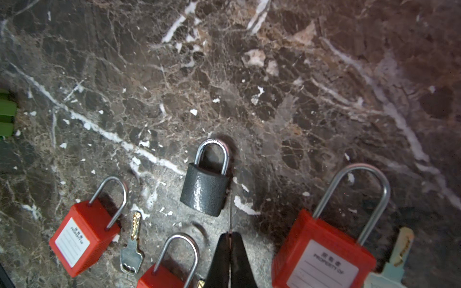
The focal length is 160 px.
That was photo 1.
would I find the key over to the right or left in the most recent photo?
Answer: left
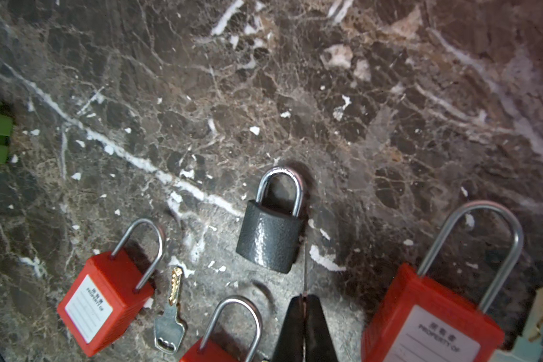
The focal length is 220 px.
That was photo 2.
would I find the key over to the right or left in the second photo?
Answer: left
